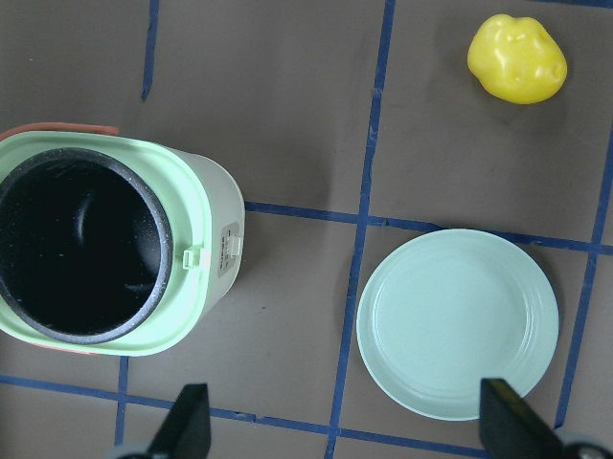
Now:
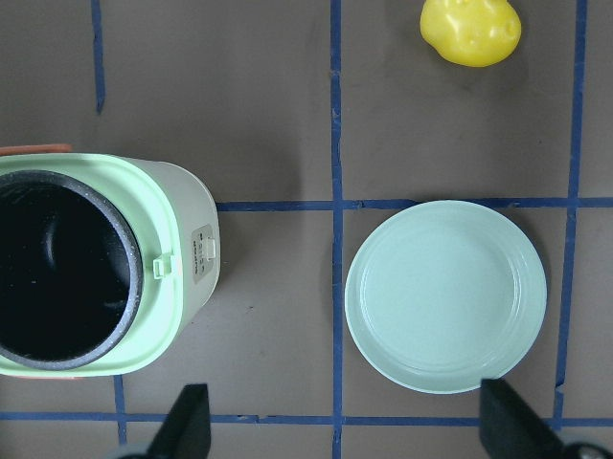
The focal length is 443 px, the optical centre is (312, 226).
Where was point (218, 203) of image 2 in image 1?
[246, 202]
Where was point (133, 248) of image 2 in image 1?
[167, 236]
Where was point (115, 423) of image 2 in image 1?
[115, 402]
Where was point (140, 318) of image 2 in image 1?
[163, 305]
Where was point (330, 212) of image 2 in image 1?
[354, 226]
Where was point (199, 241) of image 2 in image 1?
[227, 237]
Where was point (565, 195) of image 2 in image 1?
[588, 240]
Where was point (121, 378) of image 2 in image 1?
[127, 359]
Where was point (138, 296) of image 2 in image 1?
[165, 283]
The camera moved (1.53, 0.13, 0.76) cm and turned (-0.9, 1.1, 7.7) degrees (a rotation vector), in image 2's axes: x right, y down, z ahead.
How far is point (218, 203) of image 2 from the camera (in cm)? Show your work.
In image 1: (246, 202)
Lens distortion: small
Corrected for the turn = (246, 202) rotated by (0.9, -1.1, -7.7) degrees = (234, 205)
Shift in x = 234 - 218 = 16 px
Pixels from centre = 234 - 312 = -78 px
Depth = (focal length × move right - pixels from centre × move ahead) / shift = (443 × 1.53 - (-78) × 0.76) / 16 = (677.79 - (-59.28)) / 16 = 737.07 / 16 = 46.1 cm
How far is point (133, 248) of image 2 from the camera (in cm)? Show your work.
In image 1: (167, 236)
Lens distortion: small
Corrected for the turn = (167, 236) rotated by (0.9, -1.1, -7.7) degrees = (160, 249)
Shift in x = 160 - 133 = 27 px
Pixels from centre = 160 - 312 = -152 px
Depth = (focal length × move right - pixels from centre × move ahead) / shift = (443 × 1.53 - (-152) × 0.76) / 27 = (677.79 - (-115.52)) / 27 = 793.31 / 27 = 29.4 cm
